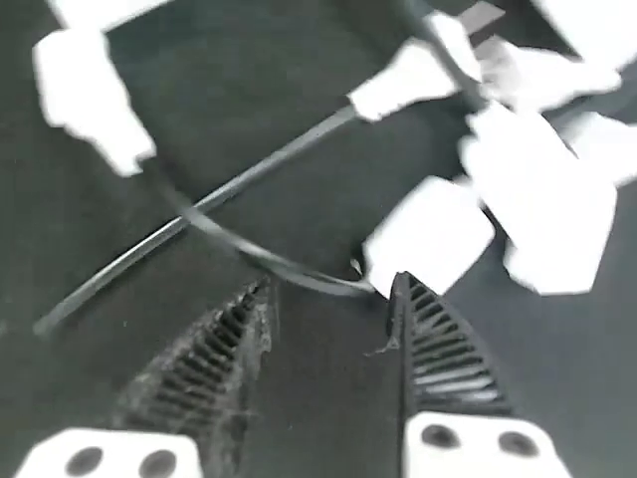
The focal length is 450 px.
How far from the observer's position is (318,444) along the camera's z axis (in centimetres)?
21.5

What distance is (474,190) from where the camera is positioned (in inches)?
6.98

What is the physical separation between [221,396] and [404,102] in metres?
0.126

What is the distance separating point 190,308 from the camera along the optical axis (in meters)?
0.174

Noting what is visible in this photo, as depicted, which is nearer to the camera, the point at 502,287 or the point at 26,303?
the point at 26,303

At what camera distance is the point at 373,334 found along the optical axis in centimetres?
20.3

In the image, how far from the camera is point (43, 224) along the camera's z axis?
0.149 meters

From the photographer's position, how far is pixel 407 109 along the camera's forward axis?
173 mm

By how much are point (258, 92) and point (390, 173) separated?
61mm

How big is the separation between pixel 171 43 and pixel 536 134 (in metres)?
0.133

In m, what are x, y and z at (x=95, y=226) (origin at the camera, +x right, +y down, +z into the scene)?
(-0.074, -0.002, 0.154)

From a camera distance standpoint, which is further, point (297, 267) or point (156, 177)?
point (297, 267)

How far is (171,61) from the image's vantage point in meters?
0.144

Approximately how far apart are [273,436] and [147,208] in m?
0.119

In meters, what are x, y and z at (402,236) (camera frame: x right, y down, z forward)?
(0.035, 0.002, 0.176)

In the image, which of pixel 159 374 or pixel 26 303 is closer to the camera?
pixel 159 374

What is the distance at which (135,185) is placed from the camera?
0.153 m
